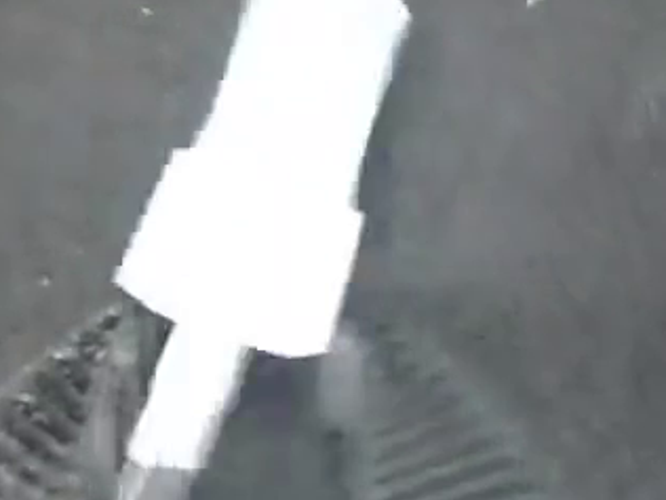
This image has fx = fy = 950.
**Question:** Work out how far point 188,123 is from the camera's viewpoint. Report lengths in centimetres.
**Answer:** 12.7 centimetres

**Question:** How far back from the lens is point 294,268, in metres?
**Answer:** 0.107 metres

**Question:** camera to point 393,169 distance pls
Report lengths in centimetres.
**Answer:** 13.4 centimetres

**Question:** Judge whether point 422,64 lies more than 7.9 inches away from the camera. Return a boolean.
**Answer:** false

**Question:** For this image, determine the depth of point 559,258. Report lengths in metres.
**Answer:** 0.140 metres

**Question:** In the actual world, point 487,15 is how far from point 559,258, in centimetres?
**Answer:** 3.6 centimetres

